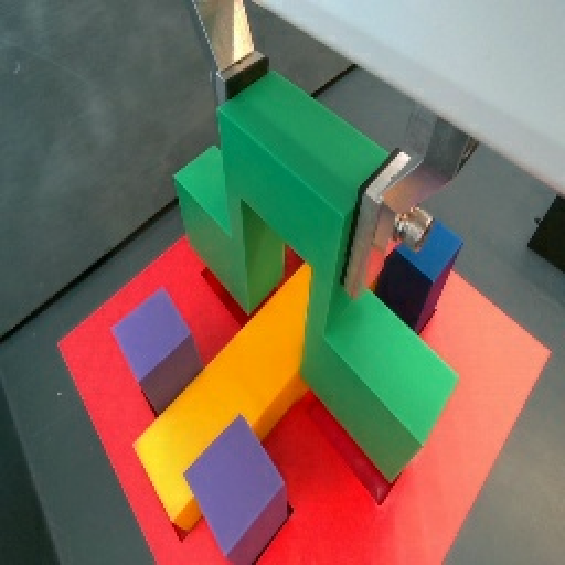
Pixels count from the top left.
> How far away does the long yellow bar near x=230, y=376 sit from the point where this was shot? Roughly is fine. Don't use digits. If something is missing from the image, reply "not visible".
Nineteen centimetres.
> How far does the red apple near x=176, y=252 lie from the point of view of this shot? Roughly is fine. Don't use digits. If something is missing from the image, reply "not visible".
not visible
